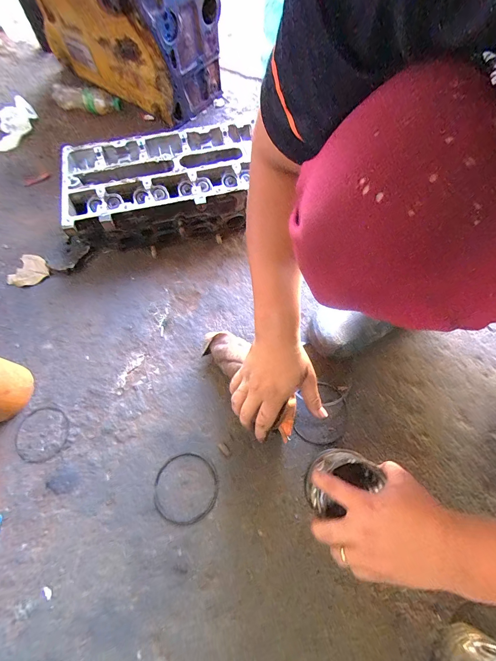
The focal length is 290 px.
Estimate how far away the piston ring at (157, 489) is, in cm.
44.9
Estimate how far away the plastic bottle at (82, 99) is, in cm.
80.6
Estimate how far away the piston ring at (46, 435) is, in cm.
48.5
